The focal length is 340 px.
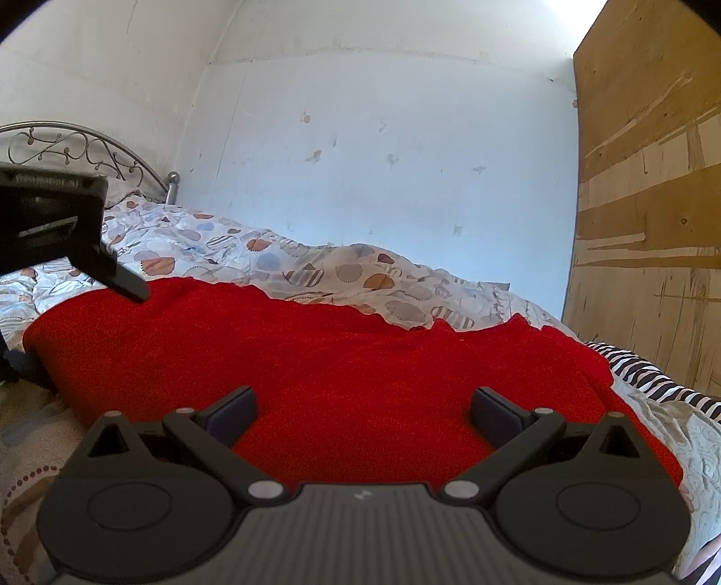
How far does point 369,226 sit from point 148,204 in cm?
103.2

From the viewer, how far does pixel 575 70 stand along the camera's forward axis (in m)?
1.272

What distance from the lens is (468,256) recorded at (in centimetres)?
154.7

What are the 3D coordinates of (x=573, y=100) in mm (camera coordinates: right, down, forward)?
(1178, -1209, 1327)

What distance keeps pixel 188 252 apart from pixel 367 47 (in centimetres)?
170.4

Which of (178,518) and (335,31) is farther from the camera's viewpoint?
(335,31)

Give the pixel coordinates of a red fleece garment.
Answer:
(342, 360)

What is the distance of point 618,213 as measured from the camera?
3.256 feet

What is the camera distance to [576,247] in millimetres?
1386

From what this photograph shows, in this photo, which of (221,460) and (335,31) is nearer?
(221,460)

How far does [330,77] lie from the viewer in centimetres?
156.0

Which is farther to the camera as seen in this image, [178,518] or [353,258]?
[353,258]

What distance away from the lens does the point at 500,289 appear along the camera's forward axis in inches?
31.50

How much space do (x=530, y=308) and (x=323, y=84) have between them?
1676 mm

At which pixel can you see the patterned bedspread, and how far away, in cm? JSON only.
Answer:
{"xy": [315, 270], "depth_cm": 67.0}

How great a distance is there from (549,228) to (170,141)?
2.263 meters

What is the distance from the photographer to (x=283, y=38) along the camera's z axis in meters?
1.574

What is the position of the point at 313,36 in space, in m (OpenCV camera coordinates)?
(-0.321, -1.736, 1.542)

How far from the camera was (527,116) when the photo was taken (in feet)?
4.605
